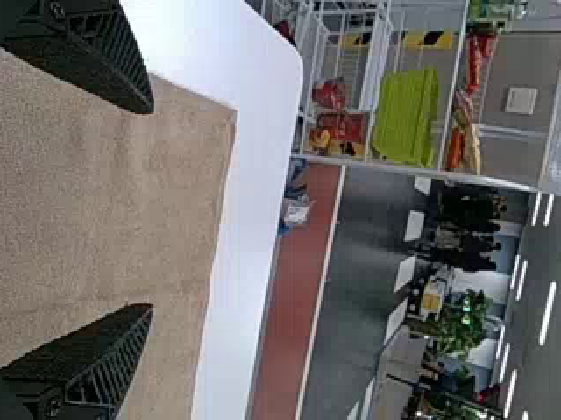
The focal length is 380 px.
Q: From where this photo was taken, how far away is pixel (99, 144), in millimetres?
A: Approx. 305 millimetres
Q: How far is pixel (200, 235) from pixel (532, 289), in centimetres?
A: Approx. 1116.1 centimetres
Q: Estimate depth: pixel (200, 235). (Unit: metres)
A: Approx. 0.433 metres
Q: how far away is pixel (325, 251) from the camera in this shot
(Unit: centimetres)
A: Approx. 314.2 centimetres
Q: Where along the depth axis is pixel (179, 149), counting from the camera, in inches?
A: Approx. 15.0 inches
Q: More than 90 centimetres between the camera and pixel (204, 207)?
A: No
